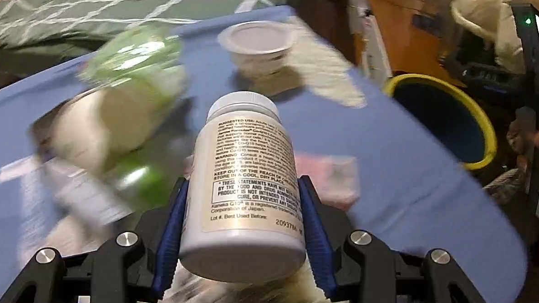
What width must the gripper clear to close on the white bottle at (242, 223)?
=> 4.2 cm
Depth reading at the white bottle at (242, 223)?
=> 8.1 cm
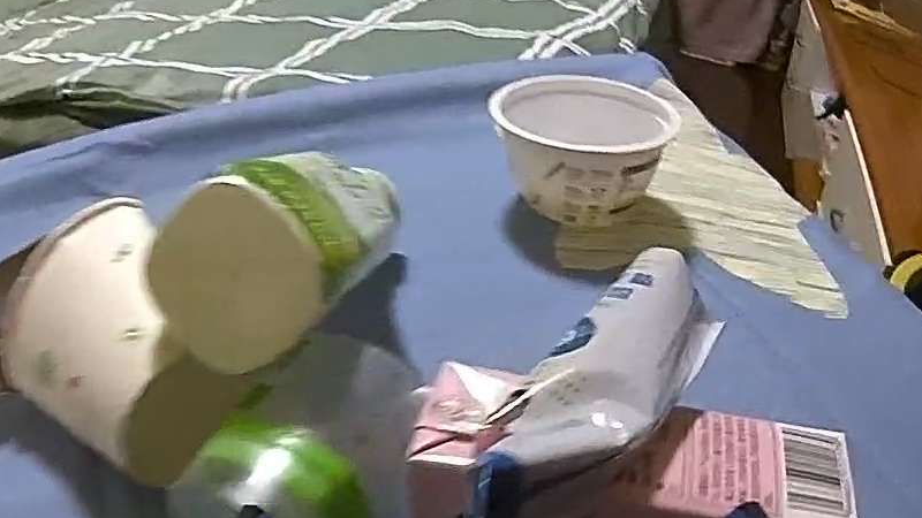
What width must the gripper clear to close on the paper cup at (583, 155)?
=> 7.2 cm
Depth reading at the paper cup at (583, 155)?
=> 30.2 cm
